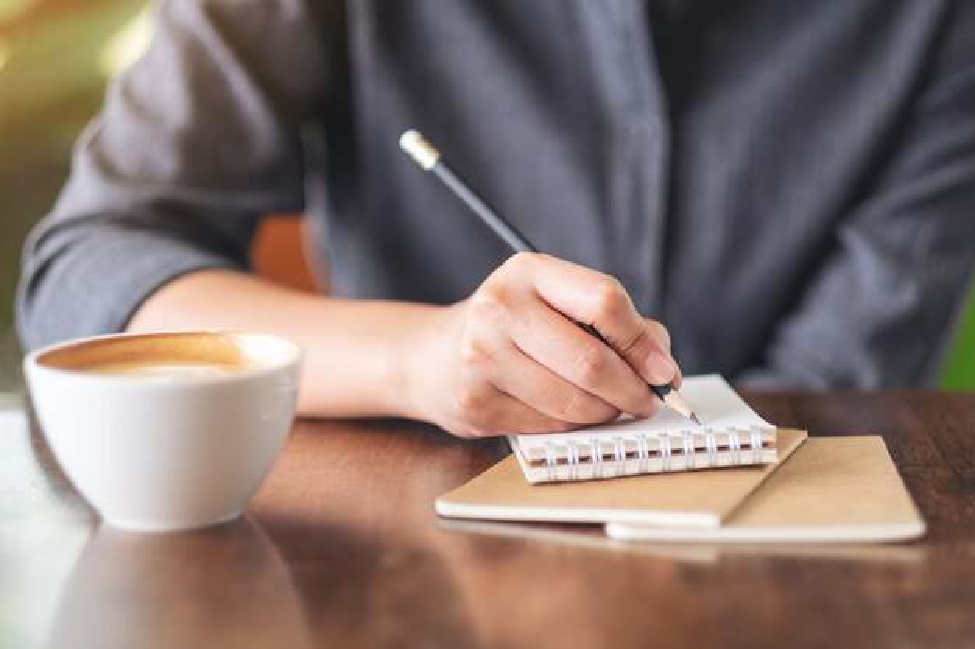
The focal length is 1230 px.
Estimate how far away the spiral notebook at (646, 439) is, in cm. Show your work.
Endpoints: (510, 446), (771, 424)
Actual size ≈ 14.5 cm
Size in the image = sqrt((771 - 510)^2 + (446 - 424)^2) = 262 px
Distance = focal length * actual size / size in the image = 1230 * 14.5 / 262 = 68.1 cm
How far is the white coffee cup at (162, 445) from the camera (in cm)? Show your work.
Endpoints: (24, 377), (301, 377)
Actual size ≈ 13.5 cm
Size in the image = 301 - 24 = 277 px
Distance = focal length * actual size / size in the image = 1230 * 13.5 / 277 = 59.9 cm
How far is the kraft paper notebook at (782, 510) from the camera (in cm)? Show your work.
Endpoints: (605, 526), (926, 524)
Actual size ≈ 16.2 cm
Size in the image = sqrt((926 - 605)^2 + (526 - 524)^2) = 321 px
Distance = focal length * actual size / size in the image = 1230 * 16.2 / 321 = 62.1 cm
